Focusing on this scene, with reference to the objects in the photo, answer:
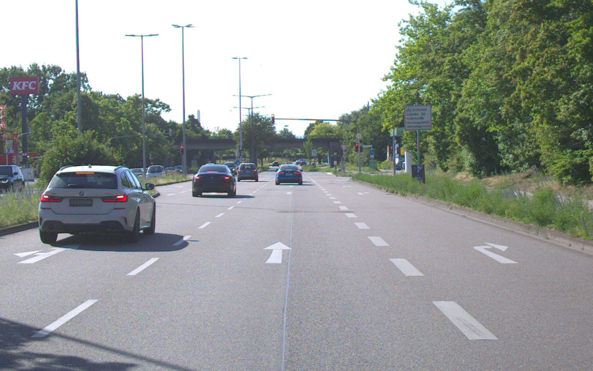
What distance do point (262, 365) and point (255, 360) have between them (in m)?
0.19

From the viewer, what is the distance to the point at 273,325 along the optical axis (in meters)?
11.7

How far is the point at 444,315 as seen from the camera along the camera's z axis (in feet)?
41.1

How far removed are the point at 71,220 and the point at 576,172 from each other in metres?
25.9

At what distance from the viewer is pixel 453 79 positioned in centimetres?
6908

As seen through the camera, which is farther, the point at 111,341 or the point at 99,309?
the point at 99,309

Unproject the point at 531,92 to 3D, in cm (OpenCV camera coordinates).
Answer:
(890, -348, 4661)

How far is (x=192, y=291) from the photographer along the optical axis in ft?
48.7

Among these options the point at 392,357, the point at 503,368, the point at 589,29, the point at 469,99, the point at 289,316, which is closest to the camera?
the point at 503,368

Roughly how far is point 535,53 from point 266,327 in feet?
122

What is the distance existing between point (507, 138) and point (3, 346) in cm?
5497

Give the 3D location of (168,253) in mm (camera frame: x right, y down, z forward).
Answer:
(-2163, 1141, 20905)

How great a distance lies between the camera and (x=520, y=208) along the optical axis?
31131 millimetres

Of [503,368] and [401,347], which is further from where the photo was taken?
[401,347]

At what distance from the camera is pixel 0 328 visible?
11.5 meters

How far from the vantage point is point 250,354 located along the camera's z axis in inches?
391

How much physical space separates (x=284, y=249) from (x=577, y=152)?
2455 cm

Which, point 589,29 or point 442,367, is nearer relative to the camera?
point 442,367

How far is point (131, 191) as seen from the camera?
2220 centimetres

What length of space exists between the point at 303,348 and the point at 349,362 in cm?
67

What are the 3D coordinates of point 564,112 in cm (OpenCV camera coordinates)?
(986, -266, 4540)

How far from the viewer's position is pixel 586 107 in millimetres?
39665

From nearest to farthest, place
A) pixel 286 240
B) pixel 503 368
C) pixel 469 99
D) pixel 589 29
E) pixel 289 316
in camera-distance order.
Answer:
1. pixel 503 368
2. pixel 289 316
3. pixel 286 240
4. pixel 589 29
5. pixel 469 99
